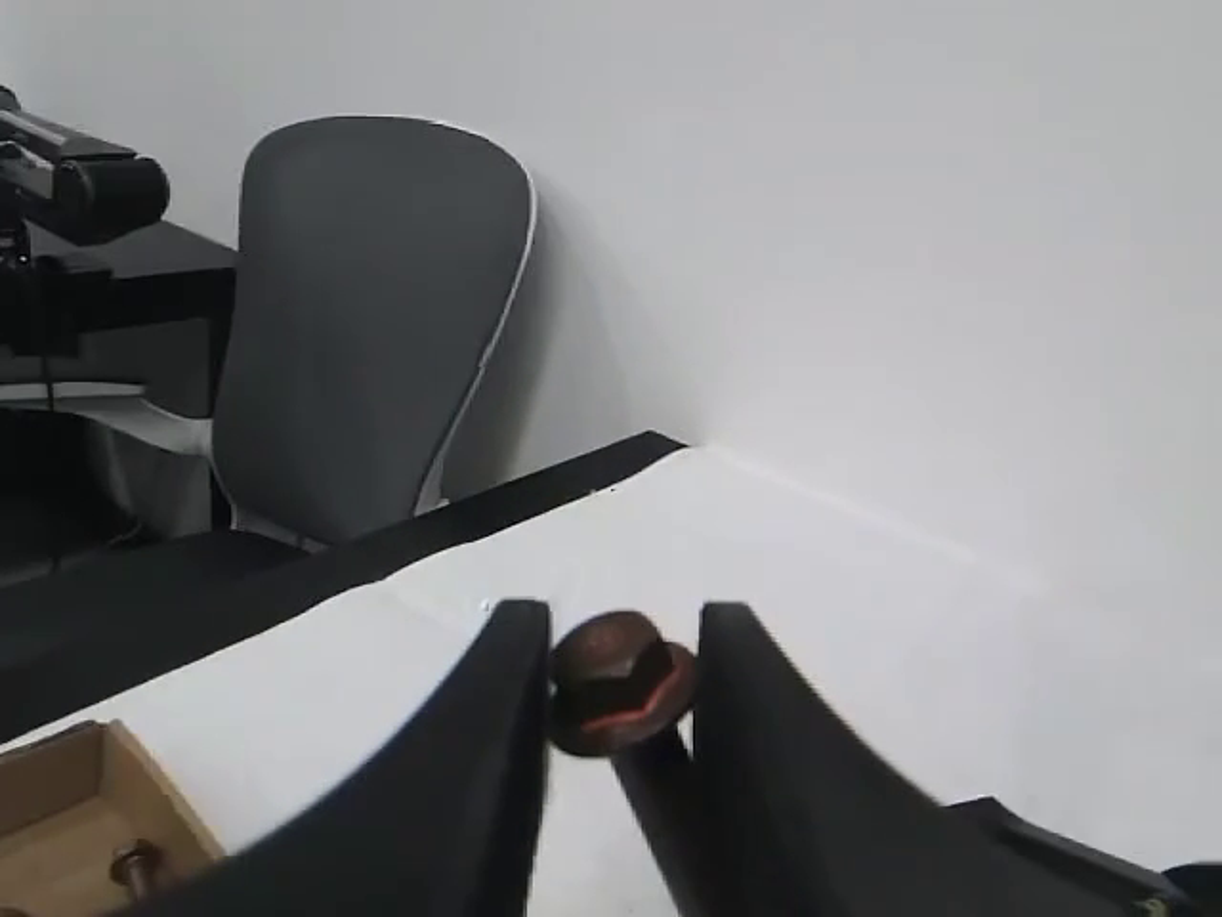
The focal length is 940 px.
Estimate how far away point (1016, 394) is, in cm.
74.5
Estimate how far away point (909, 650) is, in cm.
65.2
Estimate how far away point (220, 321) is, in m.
1.373
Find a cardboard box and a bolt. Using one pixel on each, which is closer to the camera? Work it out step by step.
Cardboard box: at (83, 793), depth: about 45.2 cm
Bolt: at (134, 868), depth: about 40.8 cm
Comparison: 40.8 < 45.2
Answer: bolt
